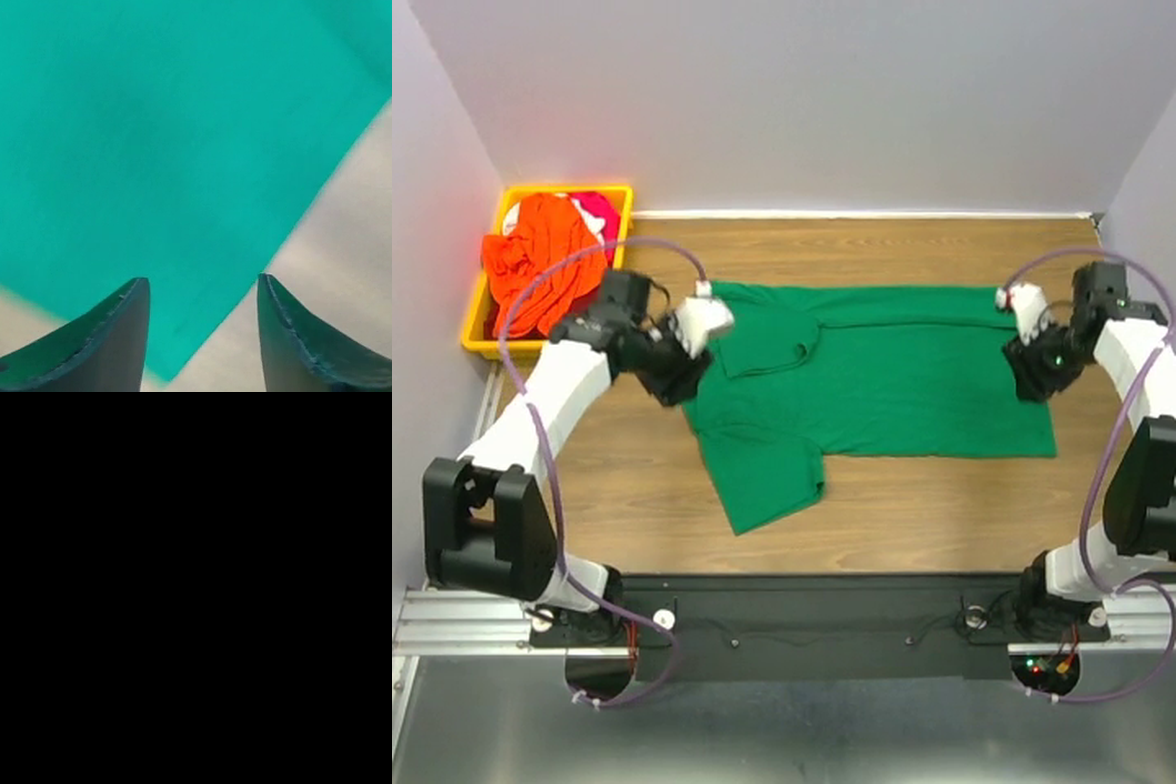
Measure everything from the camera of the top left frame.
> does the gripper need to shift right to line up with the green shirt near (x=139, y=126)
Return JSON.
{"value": false}
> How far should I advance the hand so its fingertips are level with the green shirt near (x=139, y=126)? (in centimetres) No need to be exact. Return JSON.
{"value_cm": 12}
